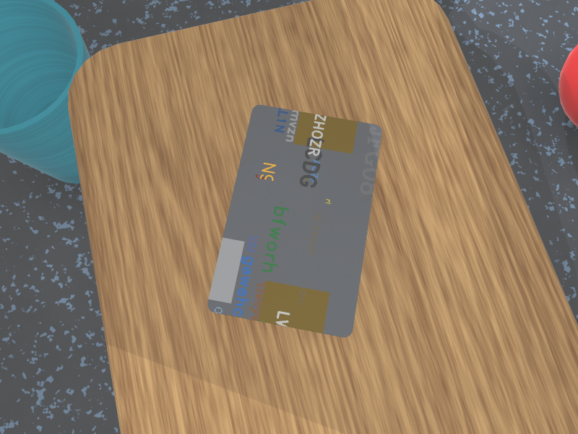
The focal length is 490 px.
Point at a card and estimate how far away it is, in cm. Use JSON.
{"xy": [298, 221], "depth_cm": 18.8}
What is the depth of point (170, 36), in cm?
21.2
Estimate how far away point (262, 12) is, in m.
0.215
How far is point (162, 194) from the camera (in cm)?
19.2
